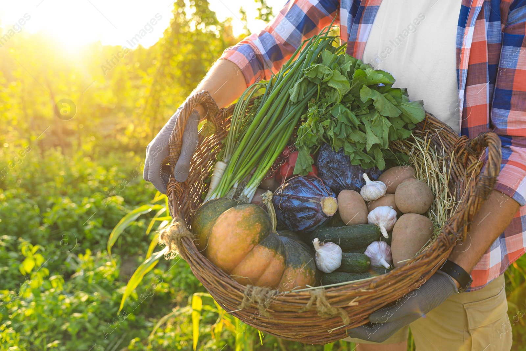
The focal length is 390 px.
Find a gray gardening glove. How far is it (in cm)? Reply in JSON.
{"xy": [406, 308], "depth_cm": 63.3}
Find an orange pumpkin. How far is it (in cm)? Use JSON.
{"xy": [256, 248], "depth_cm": 68.6}
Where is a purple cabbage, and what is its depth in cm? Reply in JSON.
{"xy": [342, 170], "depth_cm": 85.1}
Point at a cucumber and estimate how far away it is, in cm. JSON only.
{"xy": [349, 236], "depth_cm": 76.9}
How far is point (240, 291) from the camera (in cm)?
62.3
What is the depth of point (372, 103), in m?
0.818
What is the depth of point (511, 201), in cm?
66.8
